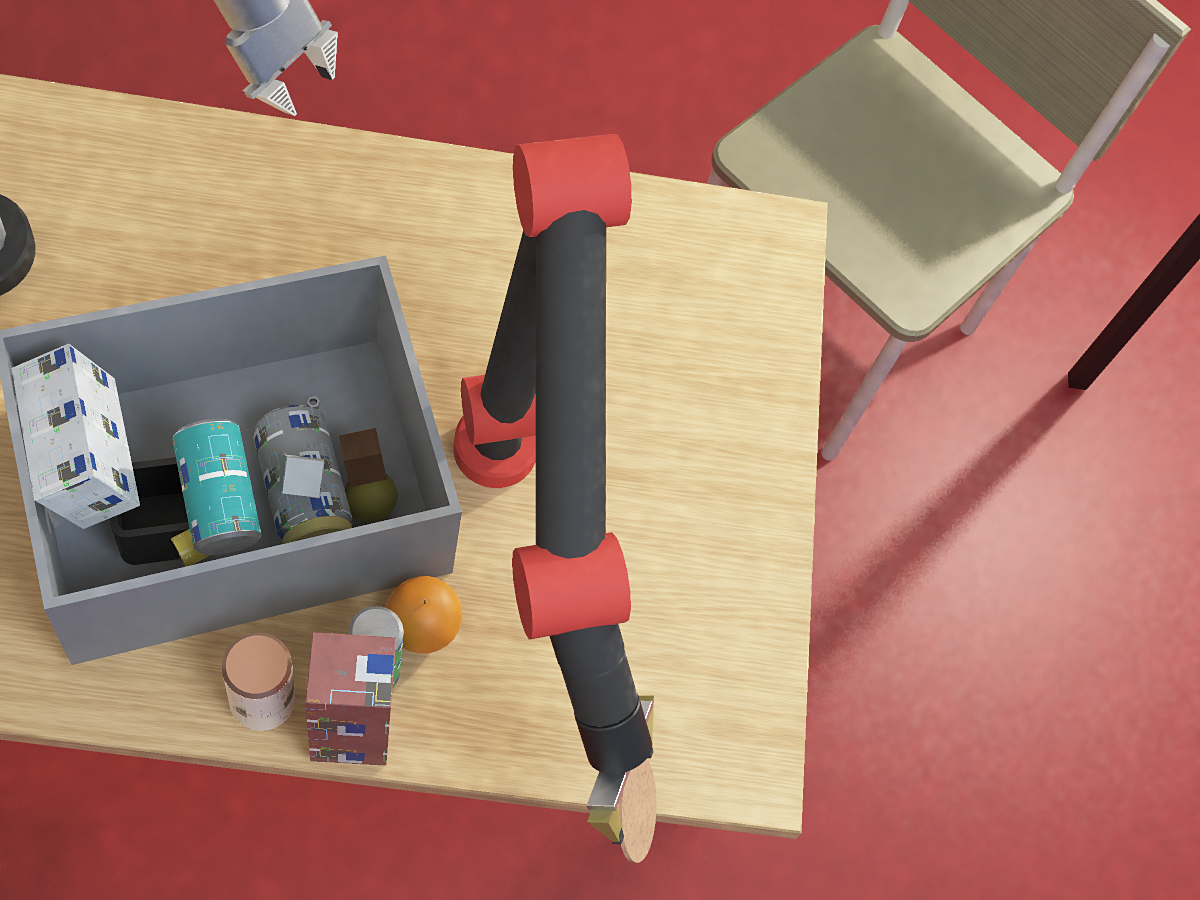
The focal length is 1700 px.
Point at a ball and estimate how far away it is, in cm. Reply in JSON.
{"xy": [372, 499], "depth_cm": 178.1}
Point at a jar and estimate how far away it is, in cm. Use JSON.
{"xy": [302, 441], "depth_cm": 176.6}
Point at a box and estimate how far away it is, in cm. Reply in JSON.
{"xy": [349, 698], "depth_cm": 153.2}
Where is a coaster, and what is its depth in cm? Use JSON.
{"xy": [638, 812], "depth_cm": 143.2}
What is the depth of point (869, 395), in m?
2.69
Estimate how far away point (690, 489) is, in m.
1.90
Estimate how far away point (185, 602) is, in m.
1.66
